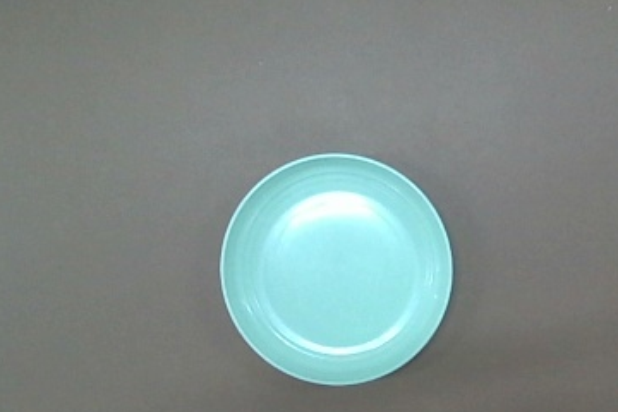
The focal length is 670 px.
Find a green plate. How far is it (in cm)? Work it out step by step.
Position in the image: (339, 272)
Edges: (254, 187), (417, 350)
Size in the image = sqrt((417 - 254)^2 + (350 - 187)^2) = 231 px
Physical size: about 19.7 cm
Distance from the camera = focal length * physical size / size in the image = 670 * 19.7 / 231 = 57.1 cm
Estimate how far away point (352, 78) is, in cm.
57.0
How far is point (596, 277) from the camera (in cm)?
59.6
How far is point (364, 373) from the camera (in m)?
0.581
